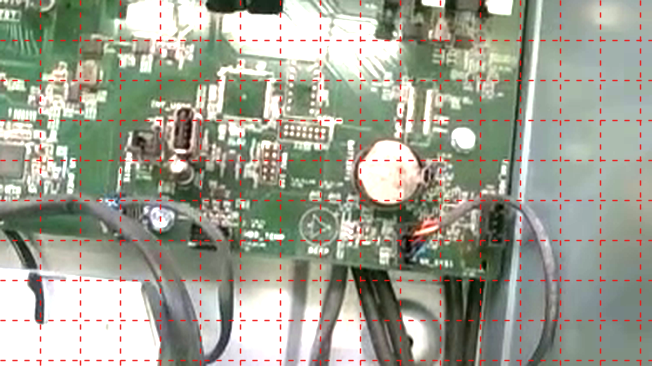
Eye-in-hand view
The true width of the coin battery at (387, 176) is 2.0 centimetres.
